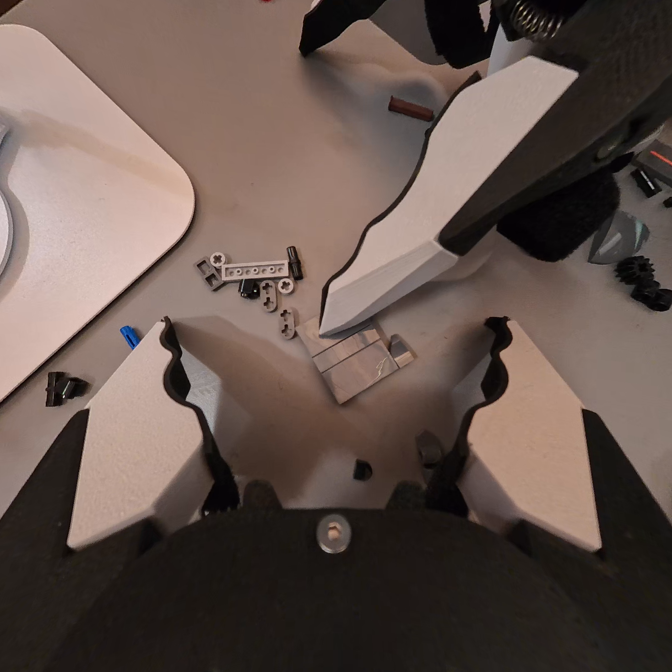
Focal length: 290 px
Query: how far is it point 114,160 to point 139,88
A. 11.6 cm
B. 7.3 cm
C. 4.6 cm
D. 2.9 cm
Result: C. 4.6 cm
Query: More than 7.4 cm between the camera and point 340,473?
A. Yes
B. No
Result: A. Yes
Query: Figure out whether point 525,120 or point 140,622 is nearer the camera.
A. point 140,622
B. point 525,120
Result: A. point 140,622
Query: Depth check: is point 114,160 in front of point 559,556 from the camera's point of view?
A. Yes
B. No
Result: B. No
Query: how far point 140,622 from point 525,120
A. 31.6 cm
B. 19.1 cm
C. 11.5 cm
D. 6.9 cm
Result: C. 11.5 cm
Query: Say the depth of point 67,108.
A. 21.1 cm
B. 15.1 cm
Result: B. 15.1 cm
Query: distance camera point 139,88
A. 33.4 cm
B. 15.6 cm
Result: B. 15.6 cm
